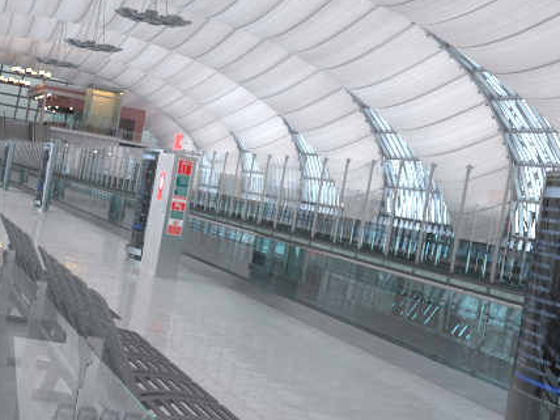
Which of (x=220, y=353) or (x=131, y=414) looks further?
(x=220, y=353)

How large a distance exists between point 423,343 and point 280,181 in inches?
383

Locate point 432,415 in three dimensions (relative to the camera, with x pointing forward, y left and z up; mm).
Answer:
(9056, -1138, -1552)

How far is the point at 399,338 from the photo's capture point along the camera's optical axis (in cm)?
1193

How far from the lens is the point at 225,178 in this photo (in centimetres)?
2428

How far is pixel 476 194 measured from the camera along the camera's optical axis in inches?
555

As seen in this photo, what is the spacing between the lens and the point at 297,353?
11.2 metres

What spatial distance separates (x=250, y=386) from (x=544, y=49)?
4489 centimetres

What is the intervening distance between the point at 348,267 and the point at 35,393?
10541 mm

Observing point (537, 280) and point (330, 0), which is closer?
point (537, 280)

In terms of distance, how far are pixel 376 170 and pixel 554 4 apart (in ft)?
112

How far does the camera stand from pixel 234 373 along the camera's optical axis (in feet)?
30.4

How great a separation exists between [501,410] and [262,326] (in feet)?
12.4

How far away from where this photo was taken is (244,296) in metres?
16.3

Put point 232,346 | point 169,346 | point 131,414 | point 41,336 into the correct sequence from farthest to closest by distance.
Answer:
point 232,346 > point 169,346 > point 41,336 > point 131,414

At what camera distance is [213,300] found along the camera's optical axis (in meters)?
14.9

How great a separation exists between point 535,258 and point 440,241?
7.34 metres

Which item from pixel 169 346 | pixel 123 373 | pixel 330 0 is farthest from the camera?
pixel 330 0

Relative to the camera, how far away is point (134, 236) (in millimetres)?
18659

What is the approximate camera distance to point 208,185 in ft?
83.2

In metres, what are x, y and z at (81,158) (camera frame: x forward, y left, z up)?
(43.07, 7.43, 1.91)

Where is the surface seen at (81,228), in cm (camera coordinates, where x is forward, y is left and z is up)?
(2623, 452, -43)

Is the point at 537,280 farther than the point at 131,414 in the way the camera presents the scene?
Yes
